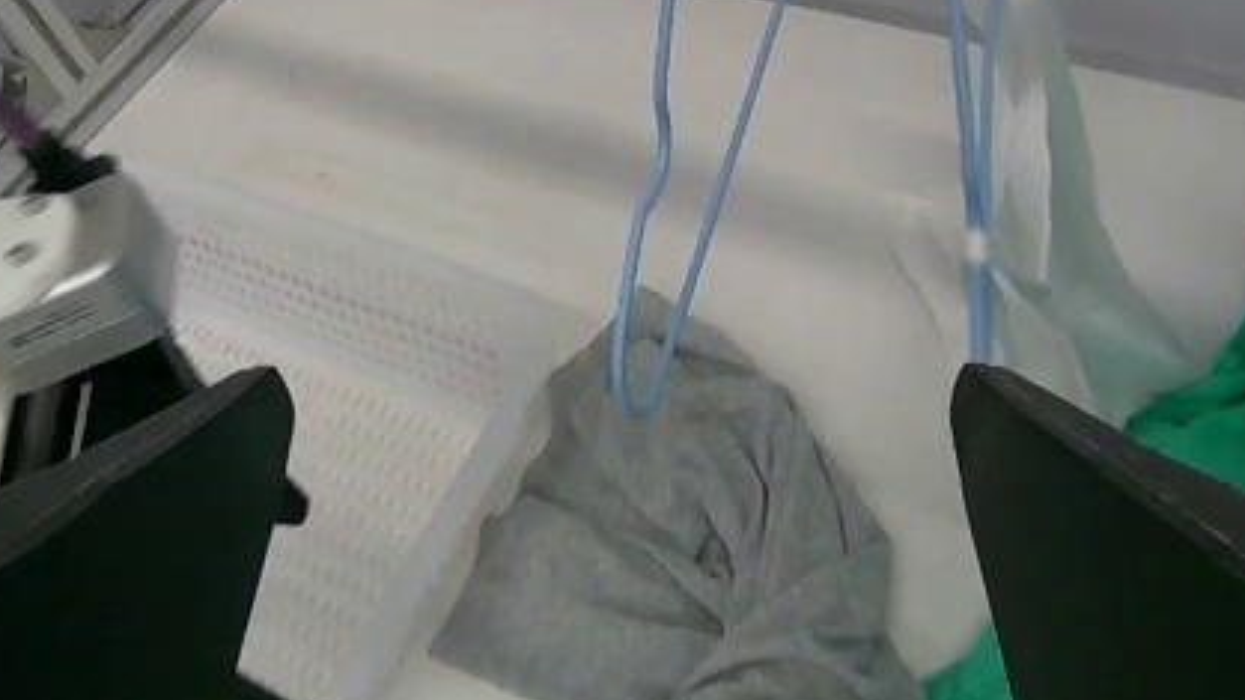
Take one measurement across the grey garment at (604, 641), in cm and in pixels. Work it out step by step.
True size ≈ 22.5 cm
Opposite edges: (439, 641), (889, 641)
Apparent size = 889 − 439 = 450 px
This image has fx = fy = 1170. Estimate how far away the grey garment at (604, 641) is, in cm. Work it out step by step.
Depth = focal length × true size / apparent size = 1170 × 22.5 / 450 = 58.5 cm
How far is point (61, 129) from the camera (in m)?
0.855
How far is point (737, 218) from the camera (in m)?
0.728
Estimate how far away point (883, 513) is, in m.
0.597
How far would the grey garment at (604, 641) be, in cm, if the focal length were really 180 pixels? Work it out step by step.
Depth = focal length × true size / apparent size = 180 × 22.5 / 450 = 9.0 cm
